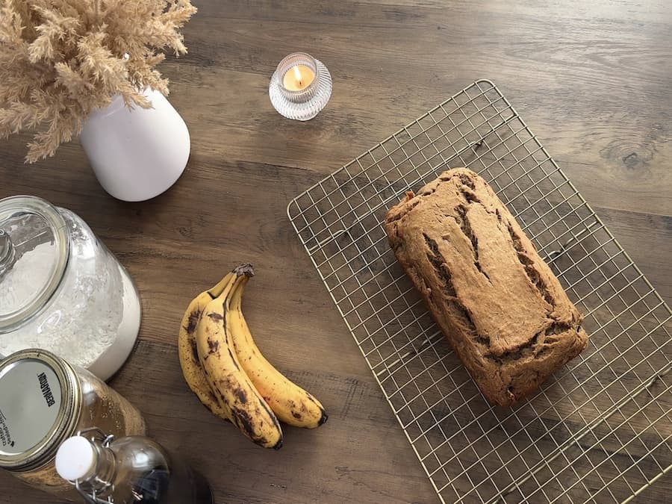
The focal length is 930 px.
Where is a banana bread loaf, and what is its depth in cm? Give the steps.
Position in the image: (485, 284)
Edges: (422, 188), (543, 378)
Span in the image = sqrt((543 - 422)^2 + (378 - 188)^2) = 225 px
Physical span: about 21.3 cm
Depth = focal length * physical span / span in the image = 930 * 21.3 / 225 = 88.0 cm
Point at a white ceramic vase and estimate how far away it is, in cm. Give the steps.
Position in the image: (136, 148)
Edges: (86, 152), (190, 142)
Span in the image = sqrt((190 - 86)^2 + (152 - 142)^2) = 104 px
Physical span: about 10.5 cm
Depth = focal length * physical span / span in the image = 930 * 10.5 / 104 = 93.9 cm
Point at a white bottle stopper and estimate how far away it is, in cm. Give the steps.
Position in the image: (75, 458)
Edges: (66, 479), (84, 437)
Span in the image = sqrt((84 - 66)^2 + (479 - 437)^2) = 46 px
Physical span: about 3.4 cm
Depth = focal length * physical span / span in the image = 930 * 3.4 / 46 = 68.7 cm
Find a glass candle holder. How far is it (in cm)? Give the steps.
Position in the image: (300, 86)
Edges: (291, 118), (308, 54)
Span in the image = sqrt((308 - 291)^2 + (118 - 54)^2) = 66 px
Physical span: about 7.2 cm
Depth = focal length * physical span / span in the image = 930 * 7.2 / 66 = 101.5 cm
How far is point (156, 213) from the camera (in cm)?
101.3
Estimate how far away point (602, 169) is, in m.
0.982
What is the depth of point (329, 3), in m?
1.071
